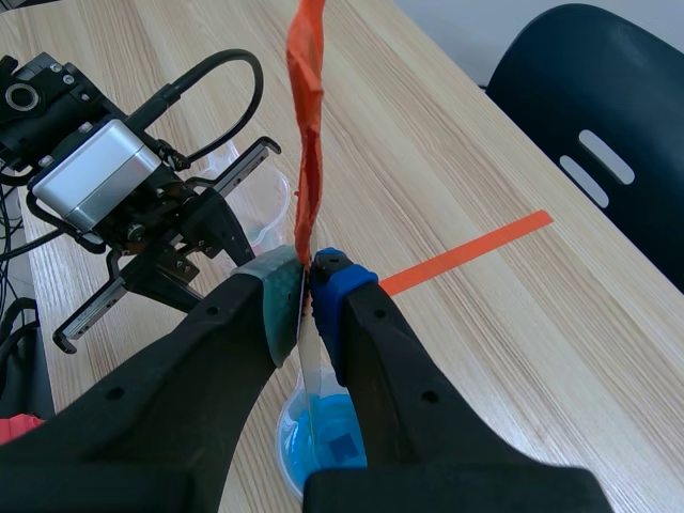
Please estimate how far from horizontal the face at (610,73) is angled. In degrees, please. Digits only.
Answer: 45
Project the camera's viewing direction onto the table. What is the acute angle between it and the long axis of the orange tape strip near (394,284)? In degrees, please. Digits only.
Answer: 61
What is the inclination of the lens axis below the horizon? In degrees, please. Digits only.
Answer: 60
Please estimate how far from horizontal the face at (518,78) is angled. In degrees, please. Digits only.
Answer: 76
